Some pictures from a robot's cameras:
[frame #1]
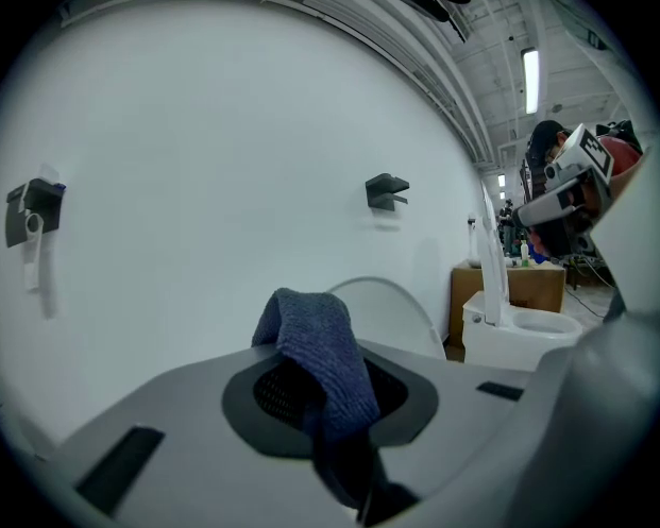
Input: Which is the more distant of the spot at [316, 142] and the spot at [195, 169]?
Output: My answer is the spot at [316, 142].
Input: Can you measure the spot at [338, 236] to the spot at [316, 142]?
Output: The distance is about 0.325 m.
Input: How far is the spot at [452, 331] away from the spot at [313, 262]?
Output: Around 1.335 m.
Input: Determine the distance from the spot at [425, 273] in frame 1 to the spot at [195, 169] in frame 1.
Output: About 1.040 m.
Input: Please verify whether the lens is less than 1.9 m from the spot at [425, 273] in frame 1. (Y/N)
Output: Y
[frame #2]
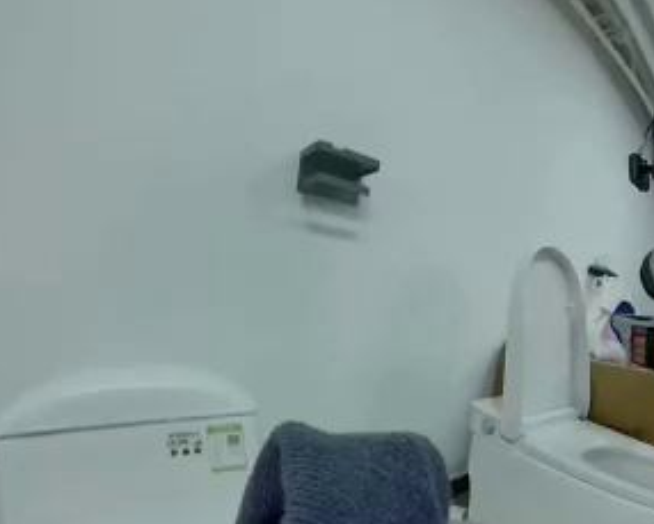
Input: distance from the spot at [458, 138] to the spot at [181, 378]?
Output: About 1.081 m.
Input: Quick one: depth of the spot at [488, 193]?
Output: Roughly 1.186 m from the viewpoint.
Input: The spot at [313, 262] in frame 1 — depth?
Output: It's roughly 0.443 m from the lens.
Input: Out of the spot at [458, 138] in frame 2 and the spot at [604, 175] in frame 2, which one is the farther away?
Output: The spot at [604, 175] in frame 2 is further away.
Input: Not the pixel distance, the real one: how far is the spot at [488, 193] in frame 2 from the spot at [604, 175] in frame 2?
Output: Around 1.292 m.
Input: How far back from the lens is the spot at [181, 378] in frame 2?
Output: It's 0.459 m away.
